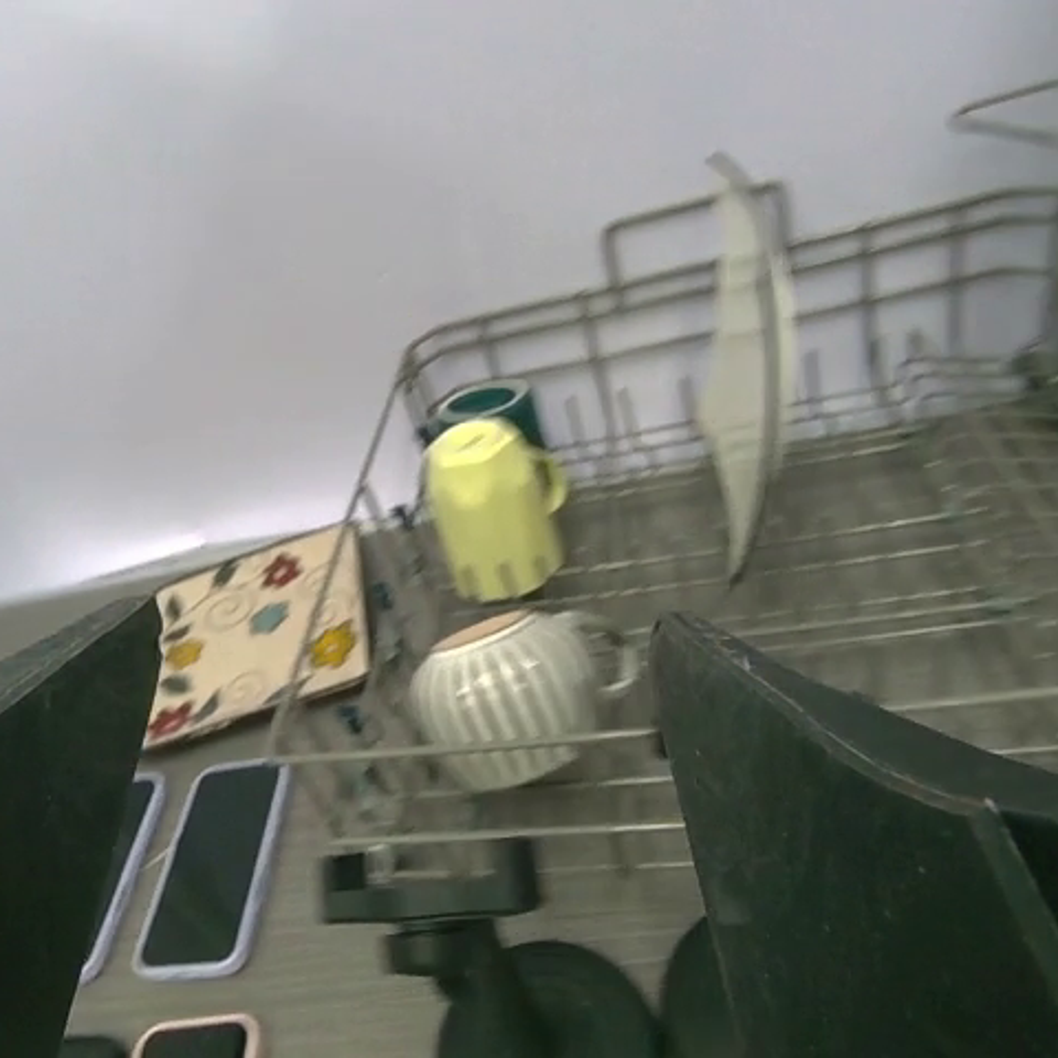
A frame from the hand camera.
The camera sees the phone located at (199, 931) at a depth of 52 cm.
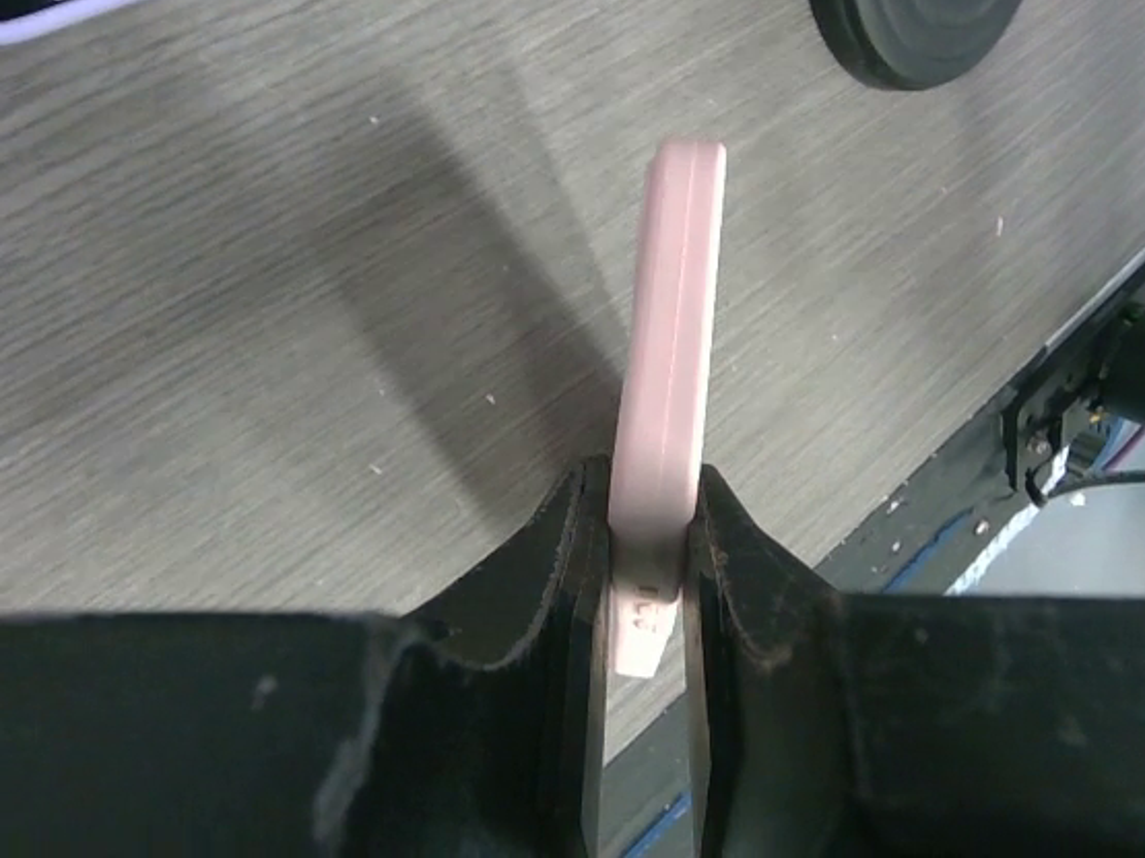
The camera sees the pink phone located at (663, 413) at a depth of 12 cm.
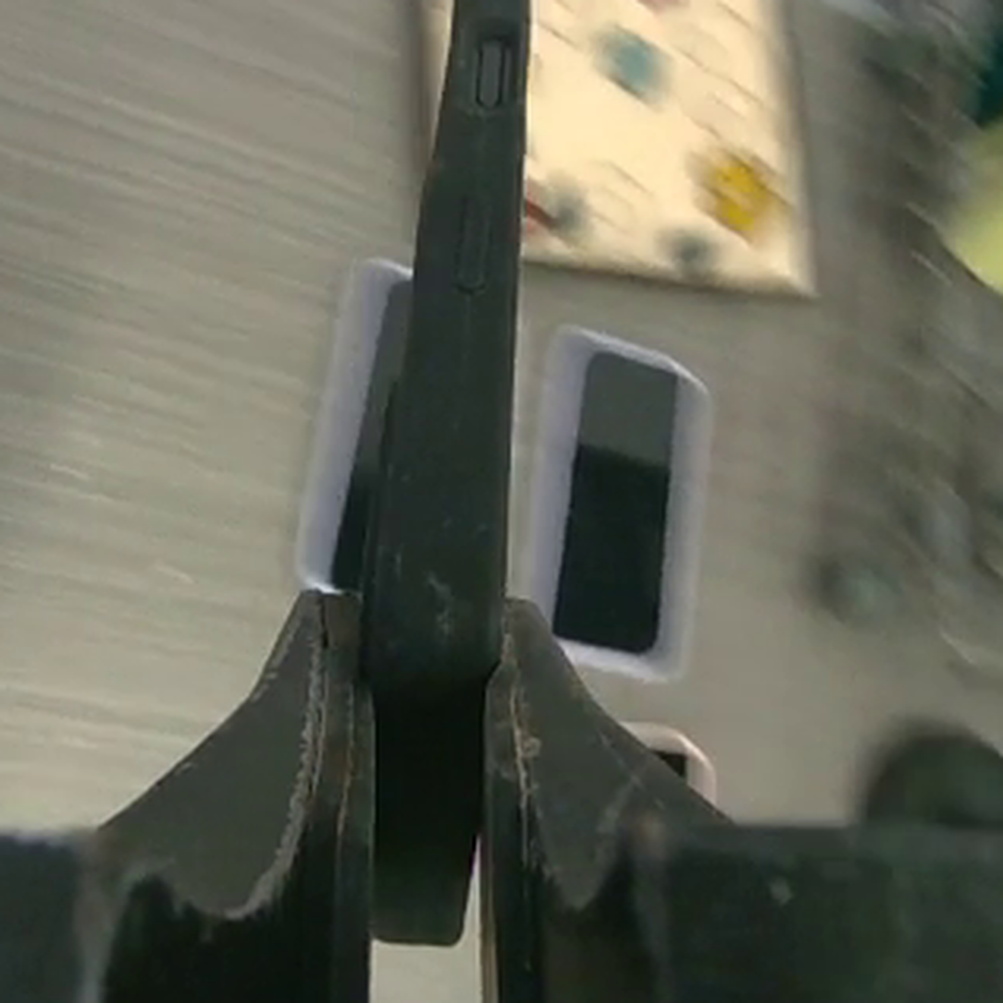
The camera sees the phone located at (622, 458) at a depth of 58 cm.
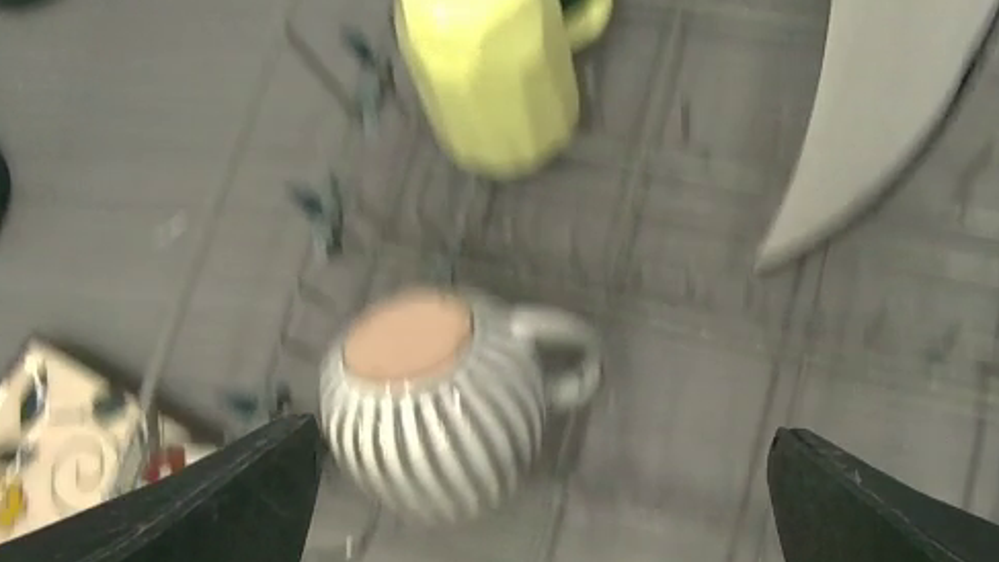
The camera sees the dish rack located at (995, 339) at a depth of 43 cm.
